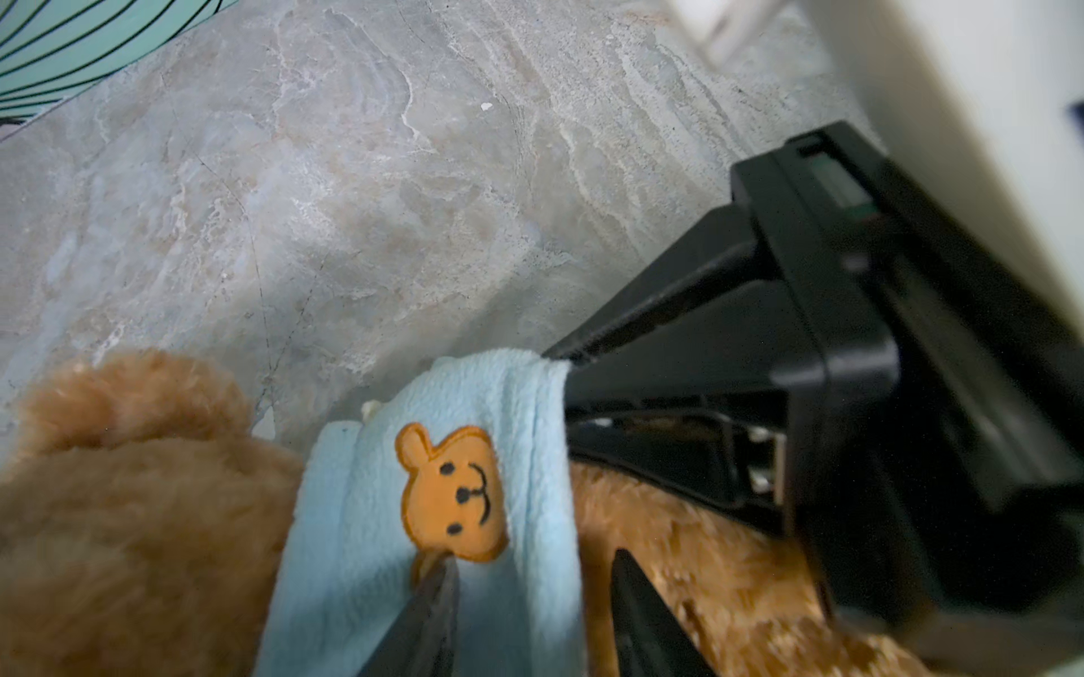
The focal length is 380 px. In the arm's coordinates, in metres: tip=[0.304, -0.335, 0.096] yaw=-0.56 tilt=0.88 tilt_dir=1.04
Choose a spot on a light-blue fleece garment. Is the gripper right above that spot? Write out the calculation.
Light-blue fleece garment: at (340, 598)
Going straight down, the gripper lands at: (530, 568)
Error right in the picture ≈ -0.044 m
Error up in the picture ≈ -0.005 m
Picture right, in the arm's axes = (cos(yaw), sin(yaw)) = (cos(-0.56), sin(-0.56)) = (0.847, -0.531)
Picture up, in the arm's axes = (-sin(yaw), cos(yaw)) = (0.531, 0.847)
Move = error right × picture right + error up × picture up = -0.044 × (0.847, -0.531) + (-0.005) × (0.531, 0.847) = (-0.040, 0.019) m
Target = tip + move = (0.304, -0.335) + (-0.040, 0.019) = (0.264, -0.316) m
Distance to move = √((-0.040)² + 0.019²) = 0.044 m
Lined up (within 0.02 m)? 0.044 ≥ 0.02, so no
